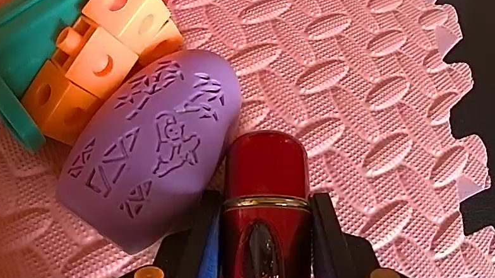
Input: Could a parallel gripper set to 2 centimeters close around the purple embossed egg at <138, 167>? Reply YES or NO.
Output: NO
